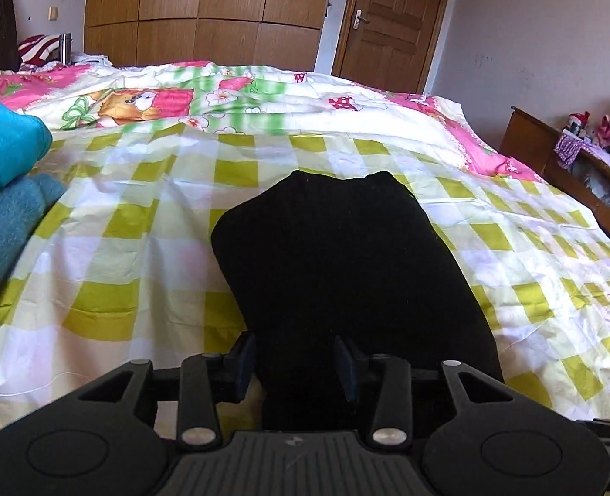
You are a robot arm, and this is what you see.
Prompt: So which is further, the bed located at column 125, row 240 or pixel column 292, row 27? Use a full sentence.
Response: Of the bed located at column 125, row 240 and pixel column 292, row 27, the one farther from the camera is pixel column 292, row 27.

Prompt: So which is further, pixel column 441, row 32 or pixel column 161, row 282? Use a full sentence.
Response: Of pixel column 441, row 32 and pixel column 161, row 282, the one farther from the camera is pixel column 441, row 32.

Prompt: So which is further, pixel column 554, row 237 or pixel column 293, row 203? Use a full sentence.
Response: Of pixel column 554, row 237 and pixel column 293, row 203, the one farther from the camera is pixel column 554, row 237.

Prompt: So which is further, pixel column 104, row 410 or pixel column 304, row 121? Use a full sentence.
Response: Of pixel column 104, row 410 and pixel column 304, row 121, the one farther from the camera is pixel column 304, row 121.

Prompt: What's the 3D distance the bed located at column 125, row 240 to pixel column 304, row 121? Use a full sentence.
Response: Between the bed located at column 125, row 240 and pixel column 304, row 121, the distance is 398 mm.

